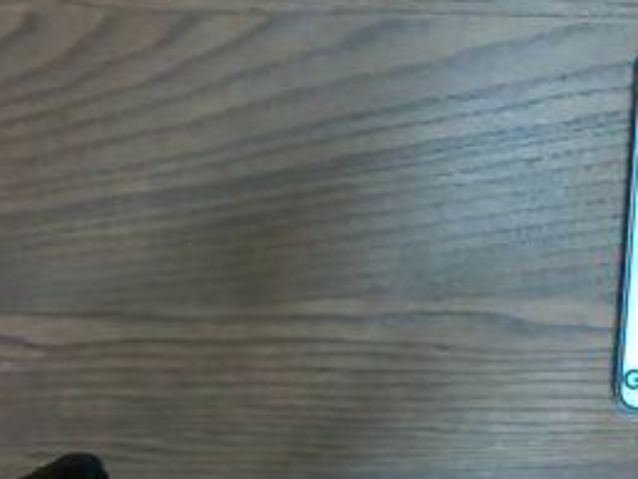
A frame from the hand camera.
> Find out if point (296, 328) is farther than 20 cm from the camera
yep
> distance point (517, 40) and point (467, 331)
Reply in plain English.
The distance separating point (517, 40) and point (467, 331) is roughly 12.7 cm.
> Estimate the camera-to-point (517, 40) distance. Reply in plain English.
Seen from the camera, point (517, 40) lies at a depth of 33.6 cm.
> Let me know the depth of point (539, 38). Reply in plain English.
The z-distance from the camera to point (539, 38) is 33.5 cm.
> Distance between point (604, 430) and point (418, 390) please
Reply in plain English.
Straight-line distance, point (604, 430) to point (418, 390): 8.4 cm.
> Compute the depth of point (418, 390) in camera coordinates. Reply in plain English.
The z-distance from the camera to point (418, 390) is 34.4 cm.
